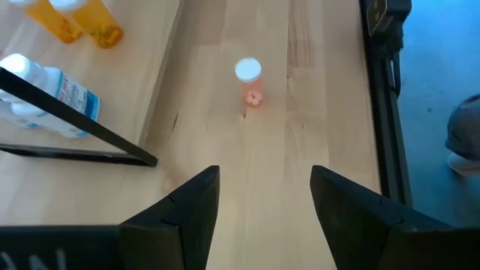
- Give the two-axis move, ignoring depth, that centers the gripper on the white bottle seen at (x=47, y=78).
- left by 183 millimetres / up by 32 millimetres
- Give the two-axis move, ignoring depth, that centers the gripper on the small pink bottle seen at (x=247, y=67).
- left by 5 millimetres / up by 38 millimetres
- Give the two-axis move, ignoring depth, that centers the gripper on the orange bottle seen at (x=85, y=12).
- left by 182 millimetres / up by 94 millimetres
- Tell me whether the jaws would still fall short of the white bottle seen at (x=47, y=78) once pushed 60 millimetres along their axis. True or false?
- true
